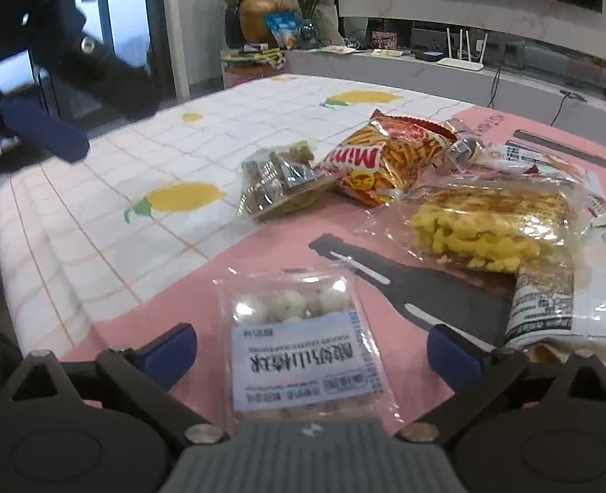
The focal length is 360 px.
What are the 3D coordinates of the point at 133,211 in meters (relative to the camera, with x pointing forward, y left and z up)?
(0.269, 0.135, 0.027)

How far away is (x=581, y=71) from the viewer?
1.113 metres

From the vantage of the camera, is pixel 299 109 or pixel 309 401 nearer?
pixel 309 401

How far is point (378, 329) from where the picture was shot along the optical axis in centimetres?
16.6

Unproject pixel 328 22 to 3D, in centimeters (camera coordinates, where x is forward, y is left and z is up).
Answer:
(180.4, -13.8, 127.0)

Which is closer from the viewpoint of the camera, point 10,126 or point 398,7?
point 10,126

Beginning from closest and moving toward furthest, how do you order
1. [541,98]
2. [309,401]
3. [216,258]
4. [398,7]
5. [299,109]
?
[309,401] → [216,258] → [299,109] → [541,98] → [398,7]

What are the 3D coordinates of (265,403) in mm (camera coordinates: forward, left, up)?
(129, 15, -59)

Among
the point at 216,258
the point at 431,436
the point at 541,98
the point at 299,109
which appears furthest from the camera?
the point at 541,98

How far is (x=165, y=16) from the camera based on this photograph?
6.835ft

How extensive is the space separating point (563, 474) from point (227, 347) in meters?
0.138

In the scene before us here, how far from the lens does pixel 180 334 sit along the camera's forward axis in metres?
0.115

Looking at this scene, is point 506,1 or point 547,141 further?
point 506,1

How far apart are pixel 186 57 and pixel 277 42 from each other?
0.809 meters

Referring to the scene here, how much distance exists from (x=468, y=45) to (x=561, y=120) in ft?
1.883

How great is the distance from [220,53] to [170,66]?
0.392m

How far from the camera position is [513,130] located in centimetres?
37.8

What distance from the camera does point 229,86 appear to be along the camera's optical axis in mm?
2210

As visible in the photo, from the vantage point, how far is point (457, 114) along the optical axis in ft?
1.382

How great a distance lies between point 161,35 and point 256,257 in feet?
8.686

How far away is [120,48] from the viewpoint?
2179mm

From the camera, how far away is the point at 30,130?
0.146m

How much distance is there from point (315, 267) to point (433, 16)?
1.799 meters
